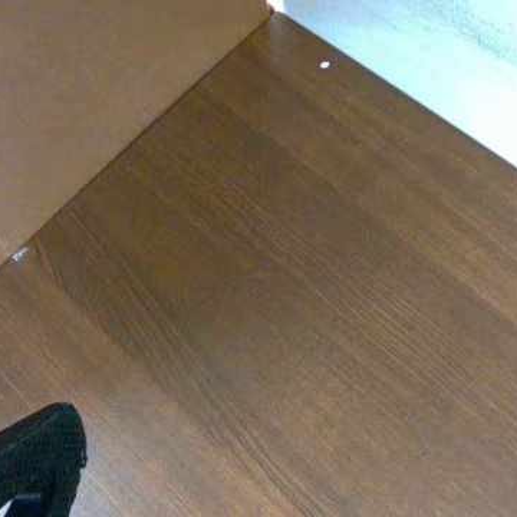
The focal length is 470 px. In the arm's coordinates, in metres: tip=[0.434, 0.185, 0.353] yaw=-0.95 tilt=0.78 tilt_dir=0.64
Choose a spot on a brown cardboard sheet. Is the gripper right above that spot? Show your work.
Brown cardboard sheet: at (10, 88)
Going straight down, the gripper lands at: (325, 419)
Gap right in the image ≈ -0.265 m
Gap up in the image ≈ 0.263 m
Image right, in the arm's axes = (cos(yaw), sin(yaw)) = (cos(-0.95), sin(-0.95)) = (0.582, -0.813)
Image up, in the arm's axes = (-sin(yaw), cos(yaw)) = (0.813, 0.582)
Move = gap right * image right + gap up * image up = -0.265 * (0.582, -0.813) + 0.263 * (0.813, 0.582) = (0.060, 0.369) m
Goal = tip + move = (0.434, 0.185) + (0.060, 0.369) = (0.494, 0.554) m
Length of the move = sqrt(0.060^2 + 0.369^2) = 0.374 m
Lined up (within 0.02 m)? 0.374 >= 0.02, so no
